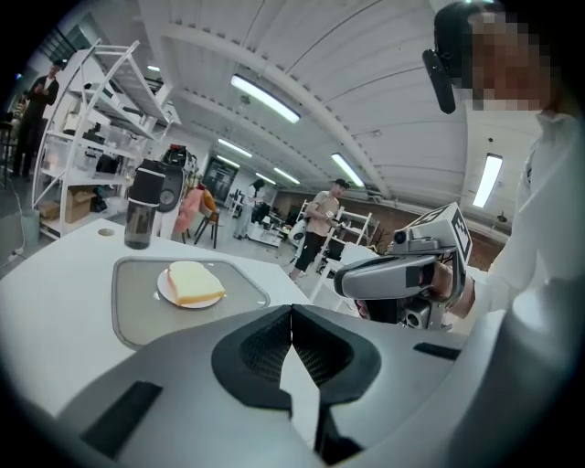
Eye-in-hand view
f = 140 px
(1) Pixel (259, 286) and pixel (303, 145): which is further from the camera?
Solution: Pixel (303, 145)
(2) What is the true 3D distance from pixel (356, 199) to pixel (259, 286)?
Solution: Around 4.75 m
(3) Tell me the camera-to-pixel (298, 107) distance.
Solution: Around 1.98 m
